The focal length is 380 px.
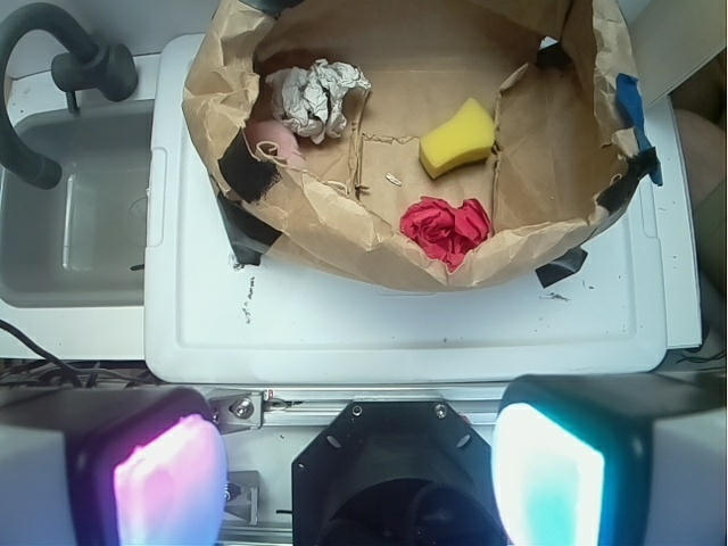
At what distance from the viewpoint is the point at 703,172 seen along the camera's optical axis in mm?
289

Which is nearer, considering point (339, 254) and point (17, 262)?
point (339, 254)

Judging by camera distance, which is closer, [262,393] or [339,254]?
[339,254]

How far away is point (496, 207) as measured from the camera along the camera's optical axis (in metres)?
0.279

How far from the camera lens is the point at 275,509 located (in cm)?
27.3

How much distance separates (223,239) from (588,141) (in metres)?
0.288

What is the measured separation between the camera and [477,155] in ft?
0.879

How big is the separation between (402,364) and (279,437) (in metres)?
0.107

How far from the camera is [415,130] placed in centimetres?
29.5

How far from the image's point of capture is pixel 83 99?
32.2 centimetres

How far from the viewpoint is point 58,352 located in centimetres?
29.8

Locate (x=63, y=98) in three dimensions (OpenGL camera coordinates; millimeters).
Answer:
(-263, 168, -323)

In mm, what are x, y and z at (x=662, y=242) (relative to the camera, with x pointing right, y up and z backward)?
(251, 28, -279)

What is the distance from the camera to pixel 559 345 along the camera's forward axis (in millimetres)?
274

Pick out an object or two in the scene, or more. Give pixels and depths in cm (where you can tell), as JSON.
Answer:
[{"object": "sponge", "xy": [458, 138], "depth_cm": 26.4}, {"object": "sink", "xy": [68, 216], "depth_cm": 32.7}, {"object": "paper ball", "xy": [317, 96], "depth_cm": 25.8}, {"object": "red wad", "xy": [447, 229], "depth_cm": 25.4}, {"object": "pink toy", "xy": [273, 138]}, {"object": "dark faucet", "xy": [57, 68], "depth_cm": 28.7}]

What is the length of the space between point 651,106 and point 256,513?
0.453m

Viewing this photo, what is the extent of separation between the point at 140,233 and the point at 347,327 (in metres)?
0.197
